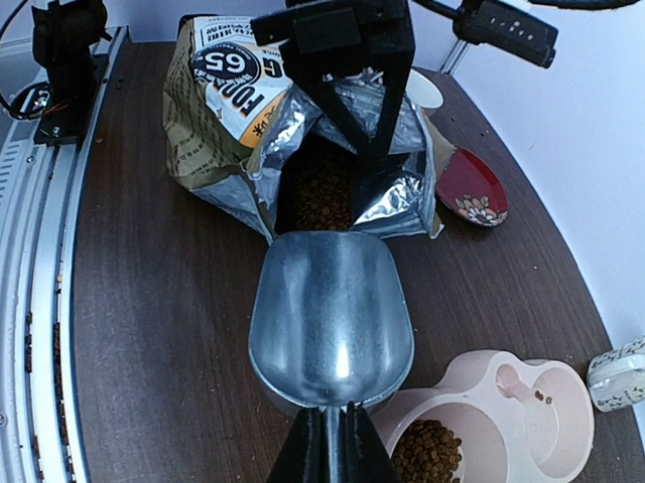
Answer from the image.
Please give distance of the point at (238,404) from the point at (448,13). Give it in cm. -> 29.5 centimetres.
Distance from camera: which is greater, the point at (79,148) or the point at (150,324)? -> The point at (79,148).
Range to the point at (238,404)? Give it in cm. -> 24.4 centimetres.
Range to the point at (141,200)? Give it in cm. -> 31.0 centimetres.
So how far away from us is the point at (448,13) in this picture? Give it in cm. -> 13.4 centimetres.
